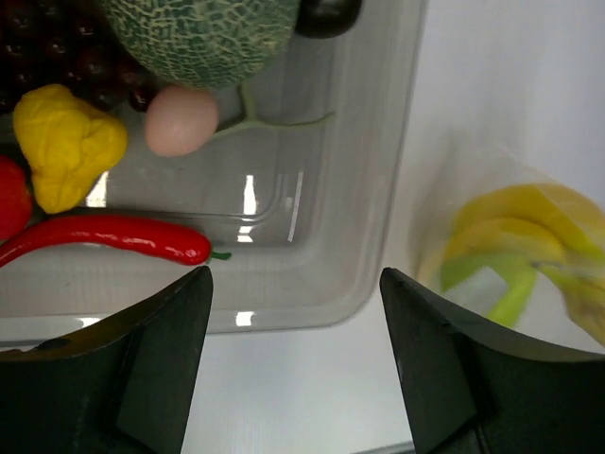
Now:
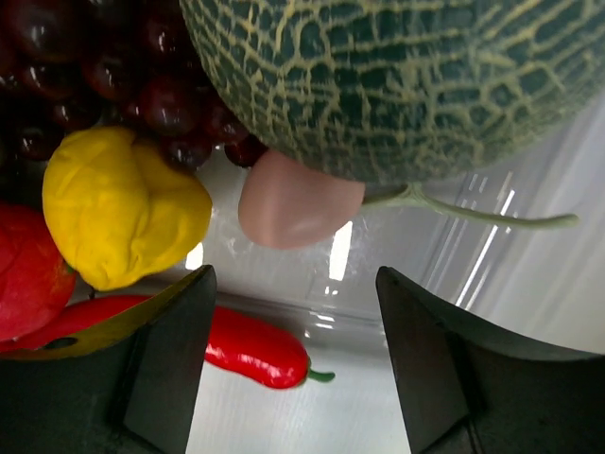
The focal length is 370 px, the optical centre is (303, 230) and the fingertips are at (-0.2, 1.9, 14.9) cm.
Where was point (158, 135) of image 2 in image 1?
[86, 88]
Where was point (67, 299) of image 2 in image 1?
[28, 219]
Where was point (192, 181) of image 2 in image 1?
[112, 116]
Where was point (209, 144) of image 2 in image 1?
[119, 90]
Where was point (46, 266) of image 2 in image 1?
[16, 186]
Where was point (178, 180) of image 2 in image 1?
[103, 114]
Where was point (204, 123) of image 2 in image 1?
[115, 75]
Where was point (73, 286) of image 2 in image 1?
[32, 207]
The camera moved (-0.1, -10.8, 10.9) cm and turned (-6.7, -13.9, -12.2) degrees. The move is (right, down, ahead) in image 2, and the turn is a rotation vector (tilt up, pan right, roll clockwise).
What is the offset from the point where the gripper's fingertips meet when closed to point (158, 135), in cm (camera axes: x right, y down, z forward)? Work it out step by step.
In image 1: (86, 88)
Lens distortion: small
With the camera's turn undone = (86, 88) rotated by (6.7, 13.9, 12.2) degrees = (221, 20)
Parallax in y = 20 - 135 = -115 px
Pixels from centre = 20 - 230 = -210 px
Depth = (focal length * move down - pixels from centre * move ahead) / parallax = (370 * (-10.8) - (-210) * 10.9) / (-115) = (-3996 - (-2289)) / (-115) = -1707 / (-115) = 14.8 cm
Right of the camera = (x - centre x) * depth / focal length = (158 - 303) * 14.8 / 370 = -5.8 cm
Down from the camera = (y - centre y) * depth / focal length = (135 - 230) * 14.8 / 370 = -3.8 cm
From the fingertips = (right, down, depth) - fingertips = (-5.8, -3.8, 14.8) - (-0.2, 1.9, 14.9) = (-5.6, -5.7, -0.1) cm
Would closing now pinch that exact spot? no
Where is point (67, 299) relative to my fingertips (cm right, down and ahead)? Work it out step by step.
In image 1: (28, 219)
Lens distortion: small
With the camera's turn undone = (28, 219) rotated by (6.7, 13.9, 12.2) degrees = (156, 137)
Parallax in y = 137 - 299 = -162 px
Pixels from centre = 137 - 230 = -93 px
Depth = (focal length * move down - pixels from centre * move ahead) / parallax = (370 * (-10.8) - (-93) * 10.9) / (-162) = (-3996 - (-1013.7)) / (-162) = -2982.3 / (-162) = 18.4 cm
Right of the camera ~ -11.9 cm
Down from the camera ~ 3.5 cm
From the fingertips = (right, down, depth) - fingertips = (-11.9, 3.5, 18.4) - (-0.2, 1.9, 14.9) = (-11.7, 1.6, 3.5) cm
Would closing now pinch that exact spot? no
